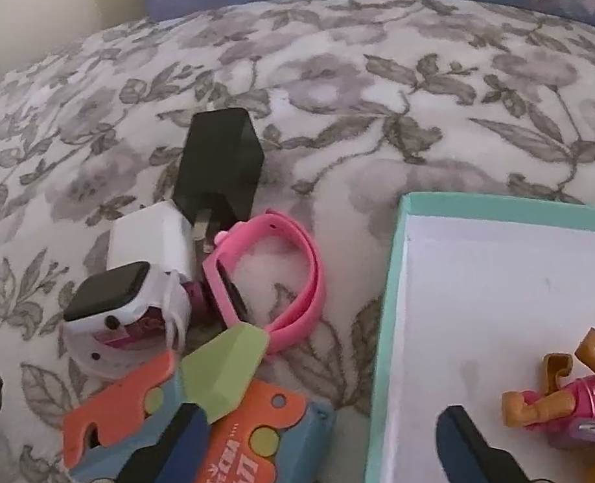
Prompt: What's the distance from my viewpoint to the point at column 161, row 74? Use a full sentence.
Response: The distance from the camera to the point at column 161, row 74 is 31.2 centimetres.

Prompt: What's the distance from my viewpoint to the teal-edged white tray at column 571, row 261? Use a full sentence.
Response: The distance from the camera to the teal-edged white tray at column 571, row 261 is 15.1 centimetres.

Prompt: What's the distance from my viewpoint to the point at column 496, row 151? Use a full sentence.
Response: The distance from the camera to the point at column 496, row 151 is 19.7 centimetres.

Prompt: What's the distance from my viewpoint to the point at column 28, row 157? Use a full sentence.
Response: The distance from the camera to the point at column 28, row 157 is 30.2 centimetres.

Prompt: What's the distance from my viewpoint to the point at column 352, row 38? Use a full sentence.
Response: The distance from the camera to the point at column 352, row 38 is 28.3 centimetres.

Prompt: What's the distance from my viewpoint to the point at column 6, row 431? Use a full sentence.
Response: The distance from the camera to the point at column 6, row 431 is 16.2 centimetres.

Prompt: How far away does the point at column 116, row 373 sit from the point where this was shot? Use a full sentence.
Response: Looking through the camera, the point at column 116, row 373 is about 15.7 centimetres away.

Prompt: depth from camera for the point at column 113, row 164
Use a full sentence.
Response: The point at column 113, row 164 is at a depth of 25.4 centimetres.

